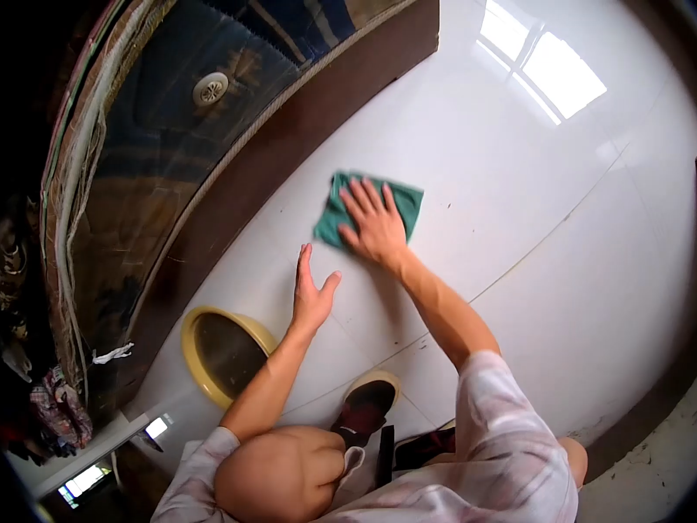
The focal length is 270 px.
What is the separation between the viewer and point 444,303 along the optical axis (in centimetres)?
38.9

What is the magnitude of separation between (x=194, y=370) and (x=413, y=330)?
24.59 inches

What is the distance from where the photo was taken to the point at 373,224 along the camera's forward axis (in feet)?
1.676

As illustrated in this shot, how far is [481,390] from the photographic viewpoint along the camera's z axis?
270mm

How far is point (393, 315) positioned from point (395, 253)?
0.152m

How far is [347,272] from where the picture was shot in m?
0.573

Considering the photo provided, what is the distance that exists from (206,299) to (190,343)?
0.138 metres

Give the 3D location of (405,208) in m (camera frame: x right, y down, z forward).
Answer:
(0.112, -0.104, 0.505)

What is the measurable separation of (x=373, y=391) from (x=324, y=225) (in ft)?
1.297

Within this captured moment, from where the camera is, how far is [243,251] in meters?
0.628

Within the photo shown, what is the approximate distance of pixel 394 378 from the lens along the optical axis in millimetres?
559

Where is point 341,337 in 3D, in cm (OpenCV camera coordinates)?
(-1.7, 17.6, 60.5)

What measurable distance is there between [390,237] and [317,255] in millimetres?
176

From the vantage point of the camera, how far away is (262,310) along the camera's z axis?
2.031 ft

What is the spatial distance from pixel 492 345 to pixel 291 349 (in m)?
0.302

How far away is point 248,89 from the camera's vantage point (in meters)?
0.226

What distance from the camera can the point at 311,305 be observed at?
1.364 feet

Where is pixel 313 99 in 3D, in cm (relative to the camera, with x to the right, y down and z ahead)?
(-6.5, -29.0, 41.5)
